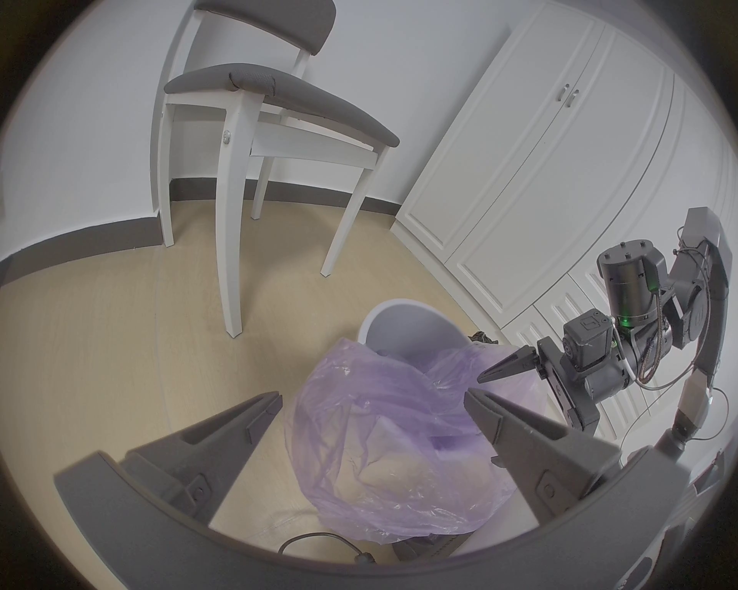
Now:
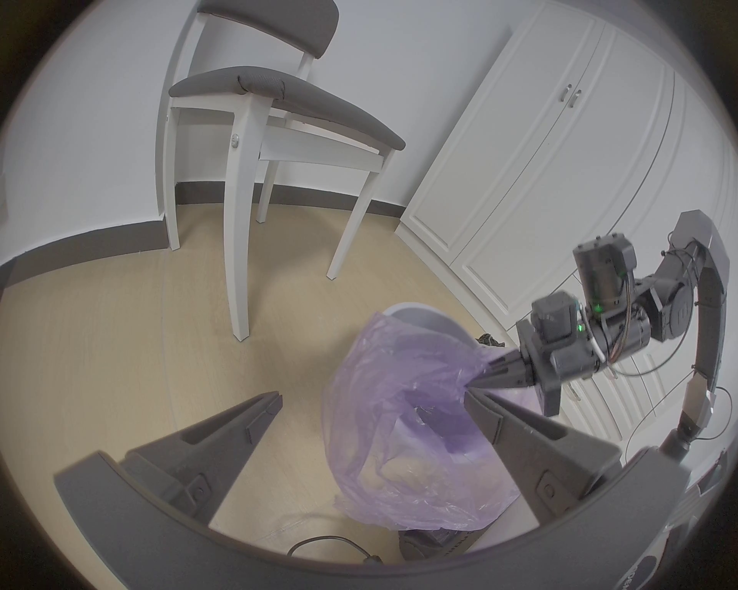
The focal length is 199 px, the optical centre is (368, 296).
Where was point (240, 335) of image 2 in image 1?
[233, 332]
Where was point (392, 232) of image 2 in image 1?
[387, 230]
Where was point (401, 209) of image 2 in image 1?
[397, 206]
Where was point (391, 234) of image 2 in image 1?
[387, 231]
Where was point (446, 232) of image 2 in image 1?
[440, 229]
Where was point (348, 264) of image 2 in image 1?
[343, 261]
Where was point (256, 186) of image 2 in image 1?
[249, 182]
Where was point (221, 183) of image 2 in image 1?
[214, 180]
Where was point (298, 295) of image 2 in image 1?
[292, 292]
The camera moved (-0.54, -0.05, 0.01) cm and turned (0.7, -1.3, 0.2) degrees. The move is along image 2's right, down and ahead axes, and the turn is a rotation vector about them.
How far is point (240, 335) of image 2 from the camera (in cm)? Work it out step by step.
Same point in image 1: (233, 332)
Lens distortion: too large to triangulate
Depth ≈ 35.8 cm
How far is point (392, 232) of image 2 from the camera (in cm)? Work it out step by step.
Same point in image 1: (387, 230)
Lens distortion: small
Without the rotation = (387, 230) rotated by (-0.7, 1.3, -0.2) degrees = (391, 232)
Disparity in x = 391 - 392 = -1 px, too small to triangulate
Depth ≈ 113.2 cm
